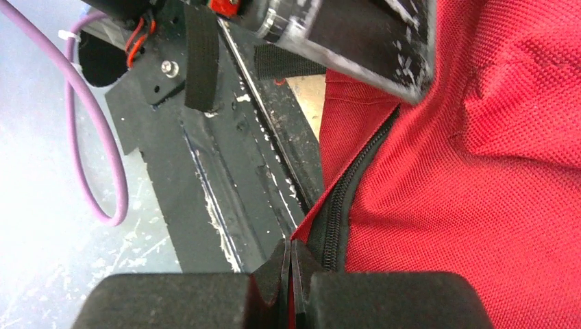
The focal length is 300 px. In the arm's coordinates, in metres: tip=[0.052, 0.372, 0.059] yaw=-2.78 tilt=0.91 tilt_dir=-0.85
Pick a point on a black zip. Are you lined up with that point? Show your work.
Black zip: at (342, 205)
Where the gripper would land, going straight down: (322, 231)
Gap right in the picture ≈ 0.023 m
Gap up in the picture ≈ 0.017 m
Picture right, in the arm's axes = (cos(yaw), sin(yaw)) = (cos(-2.78), sin(-2.78)) = (-0.935, -0.354)
Picture up, in the arm's axes = (-sin(yaw), cos(yaw)) = (0.354, -0.935)
Move = gap right · picture right + gap up · picture up = 0.023 · (-0.935, -0.354) + 0.017 · (0.354, -0.935) = (-0.015, -0.024) m
New position = tip + move = (0.052, 0.372) + (-0.015, -0.024) = (0.037, 0.348) m
Length of the move = √((-0.015)² + (-0.024)²) = 0.028 m
Lined up (within 0.02 m)? 0.028 ≥ 0.02, so no
